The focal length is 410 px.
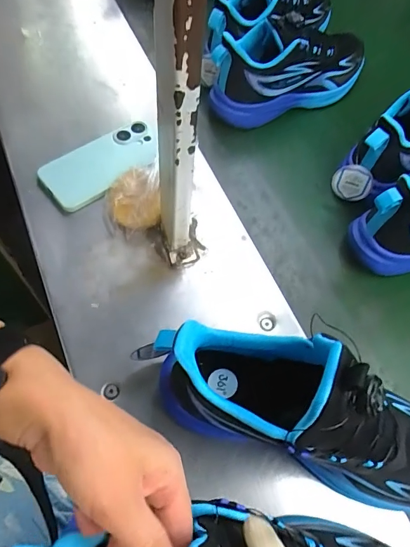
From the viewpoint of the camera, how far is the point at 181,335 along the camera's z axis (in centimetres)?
30.0

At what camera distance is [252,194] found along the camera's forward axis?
0.54 m

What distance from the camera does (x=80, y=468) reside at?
0.680 ft

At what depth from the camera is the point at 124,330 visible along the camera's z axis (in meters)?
0.43

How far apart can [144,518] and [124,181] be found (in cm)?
35.8

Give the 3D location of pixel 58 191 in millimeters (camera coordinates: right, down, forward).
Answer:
(-196, -109, 550)

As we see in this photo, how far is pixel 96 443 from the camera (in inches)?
8.37

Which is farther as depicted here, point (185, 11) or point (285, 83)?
point (285, 83)

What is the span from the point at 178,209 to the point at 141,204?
75 mm

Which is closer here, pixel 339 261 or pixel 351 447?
pixel 351 447

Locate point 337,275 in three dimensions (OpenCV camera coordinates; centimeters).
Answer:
(16.3, 0.2, 50.3)

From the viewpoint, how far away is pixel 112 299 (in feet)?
1.46

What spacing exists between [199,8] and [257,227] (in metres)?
0.31

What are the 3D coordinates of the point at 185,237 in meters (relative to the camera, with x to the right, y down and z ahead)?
(-0.022, -0.040, 0.459)

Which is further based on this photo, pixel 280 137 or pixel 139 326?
pixel 280 137

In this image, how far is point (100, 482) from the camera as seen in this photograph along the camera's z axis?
0.679 feet

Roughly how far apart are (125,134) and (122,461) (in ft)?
1.40

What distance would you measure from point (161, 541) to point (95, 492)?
0.04 meters

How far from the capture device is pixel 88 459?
0.21 meters

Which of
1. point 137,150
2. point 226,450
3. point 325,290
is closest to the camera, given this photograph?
point 226,450

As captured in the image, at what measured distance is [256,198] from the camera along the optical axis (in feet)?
1.78

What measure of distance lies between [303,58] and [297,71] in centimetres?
1.6

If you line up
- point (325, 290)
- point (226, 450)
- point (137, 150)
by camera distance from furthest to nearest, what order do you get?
point (137, 150) > point (325, 290) > point (226, 450)
